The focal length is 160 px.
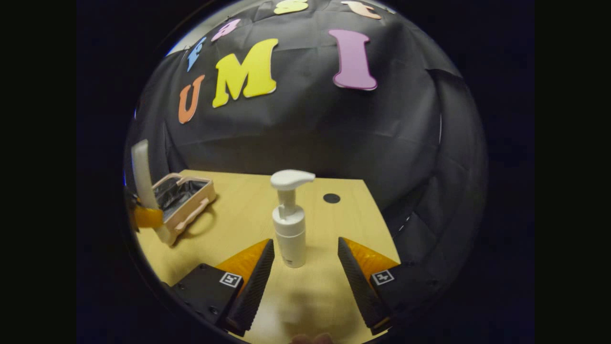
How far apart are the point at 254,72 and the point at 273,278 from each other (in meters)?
0.757

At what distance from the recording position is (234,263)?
9.1 cm

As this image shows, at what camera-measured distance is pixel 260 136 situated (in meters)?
0.617

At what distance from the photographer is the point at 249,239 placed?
1.149 feet

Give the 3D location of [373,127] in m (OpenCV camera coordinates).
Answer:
(0.280, -0.266, 0.543)

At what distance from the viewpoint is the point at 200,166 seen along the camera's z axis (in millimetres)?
751

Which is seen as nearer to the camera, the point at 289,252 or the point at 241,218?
the point at 289,252

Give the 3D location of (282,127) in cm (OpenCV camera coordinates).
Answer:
(-7.9, -26.5, 58.2)

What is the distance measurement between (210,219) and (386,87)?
0.823 metres

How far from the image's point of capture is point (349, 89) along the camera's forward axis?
45.7 cm

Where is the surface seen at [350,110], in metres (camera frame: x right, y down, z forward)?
(0.180, -0.329, 0.513)

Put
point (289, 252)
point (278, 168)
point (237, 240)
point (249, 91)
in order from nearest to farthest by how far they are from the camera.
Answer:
point (289, 252)
point (237, 240)
point (249, 91)
point (278, 168)

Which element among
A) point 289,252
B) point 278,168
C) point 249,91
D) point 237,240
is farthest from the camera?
point 278,168

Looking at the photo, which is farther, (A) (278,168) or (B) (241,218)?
(A) (278,168)

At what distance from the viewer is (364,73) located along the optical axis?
0.402m

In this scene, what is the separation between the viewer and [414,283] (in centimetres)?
4.9

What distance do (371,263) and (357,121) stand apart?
0.588m

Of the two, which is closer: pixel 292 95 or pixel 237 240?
pixel 237 240

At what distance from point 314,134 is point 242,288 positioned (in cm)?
60.4

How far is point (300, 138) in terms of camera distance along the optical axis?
0.601 metres

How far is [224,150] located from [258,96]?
0.336m

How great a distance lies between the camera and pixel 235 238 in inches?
13.75

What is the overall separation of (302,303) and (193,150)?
0.902 metres
